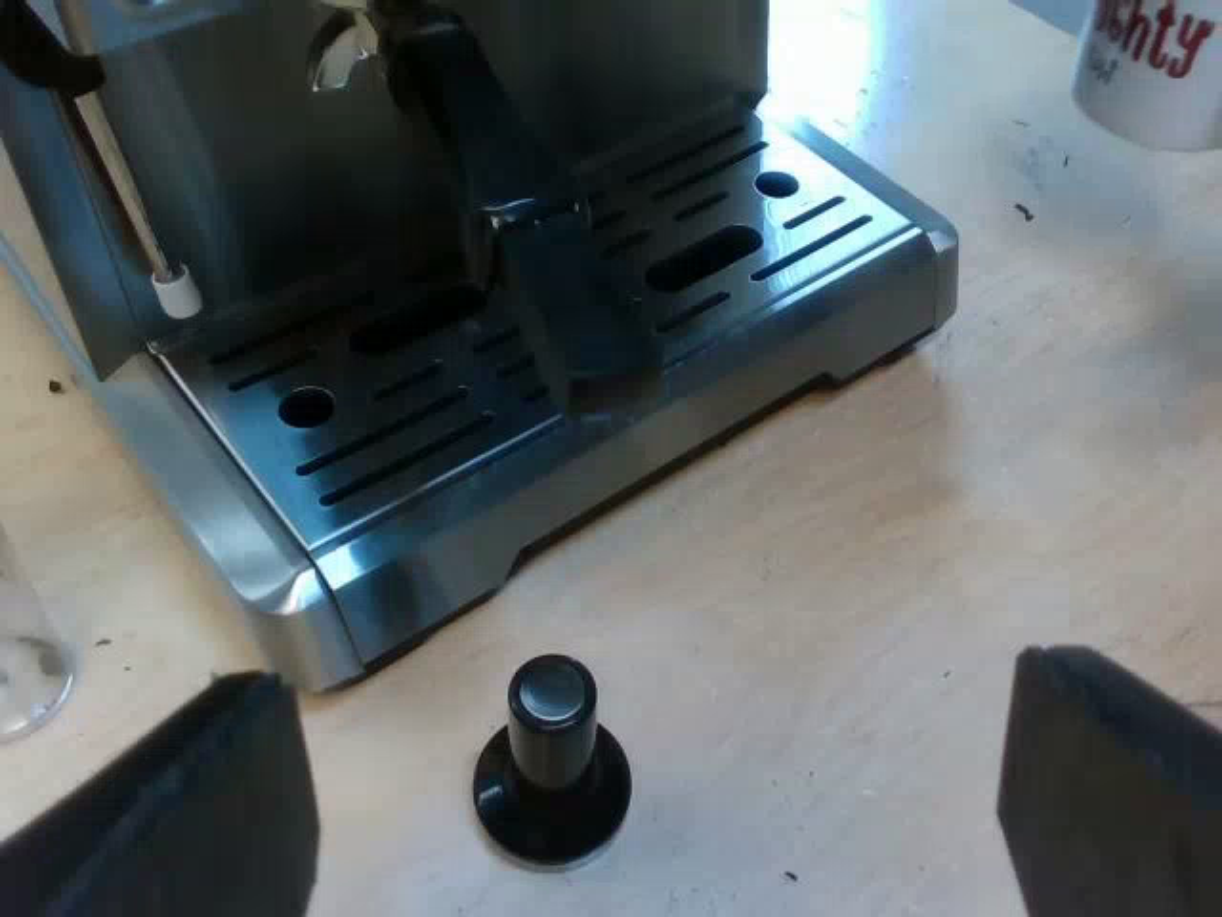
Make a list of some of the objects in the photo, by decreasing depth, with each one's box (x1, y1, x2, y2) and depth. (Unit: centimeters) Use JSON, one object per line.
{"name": "white mug", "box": [1073, 0, 1222, 151], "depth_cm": 45.3}
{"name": "silver espresso machine", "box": [0, 0, 957, 690], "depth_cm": 42.9}
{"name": "clear glass cup", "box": [0, 527, 74, 741], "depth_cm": 36.8}
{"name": "black coffee tamper", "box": [474, 655, 632, 867], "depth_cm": 34.3}

